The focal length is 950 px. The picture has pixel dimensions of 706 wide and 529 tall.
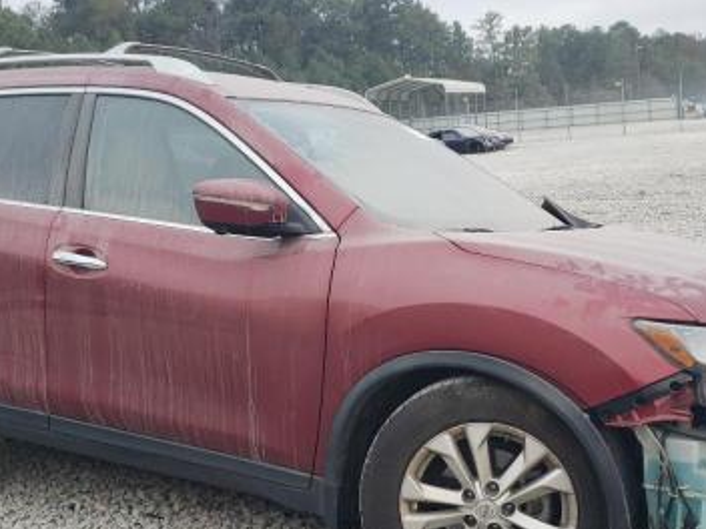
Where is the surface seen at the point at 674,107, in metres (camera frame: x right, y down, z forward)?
(18.13, -8.81, 54.09)

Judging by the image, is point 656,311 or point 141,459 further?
point 141,459

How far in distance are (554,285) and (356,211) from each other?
72 cm

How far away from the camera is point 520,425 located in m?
2.63

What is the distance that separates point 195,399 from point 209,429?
113mm

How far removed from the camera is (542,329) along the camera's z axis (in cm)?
262

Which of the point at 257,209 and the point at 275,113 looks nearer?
the point at 257,209

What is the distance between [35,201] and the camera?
12.0 ft

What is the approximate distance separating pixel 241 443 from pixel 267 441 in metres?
0.11

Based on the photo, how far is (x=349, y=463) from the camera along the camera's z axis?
2.95 meters

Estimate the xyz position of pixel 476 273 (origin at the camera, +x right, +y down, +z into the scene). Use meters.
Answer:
(0.36, 0.03, 2.76)

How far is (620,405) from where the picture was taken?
8.27 ft

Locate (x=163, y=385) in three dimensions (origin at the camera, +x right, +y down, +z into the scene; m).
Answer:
(-0.66, 0.42, 3.26)

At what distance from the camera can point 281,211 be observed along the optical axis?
2993 mm

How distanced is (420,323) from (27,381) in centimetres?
167

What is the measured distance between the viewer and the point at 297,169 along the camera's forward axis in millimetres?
3175

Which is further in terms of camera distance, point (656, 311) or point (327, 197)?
point (327, 197)

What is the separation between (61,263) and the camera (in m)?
3.46

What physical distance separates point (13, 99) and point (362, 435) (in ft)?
6.81

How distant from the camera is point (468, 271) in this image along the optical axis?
278 cm

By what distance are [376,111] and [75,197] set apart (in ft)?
4.61
